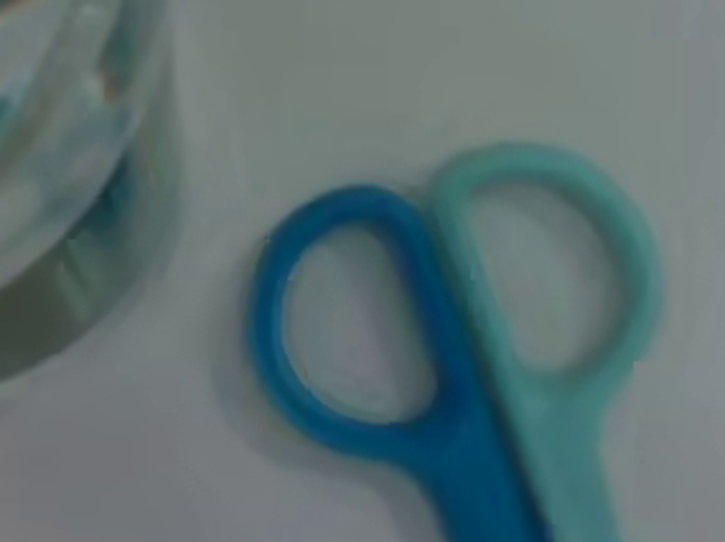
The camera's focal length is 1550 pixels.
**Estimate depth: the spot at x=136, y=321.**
Maybe 0.198 metres.

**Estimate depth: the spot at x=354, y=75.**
Maybe 0.205 metres.

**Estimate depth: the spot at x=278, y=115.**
Maybe 0.203 metres.

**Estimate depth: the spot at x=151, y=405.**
Maybe 0.197 metres.

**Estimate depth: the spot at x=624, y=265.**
Maybe 0.205 metres.

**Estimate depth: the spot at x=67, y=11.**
Maybe 0.093 metres.

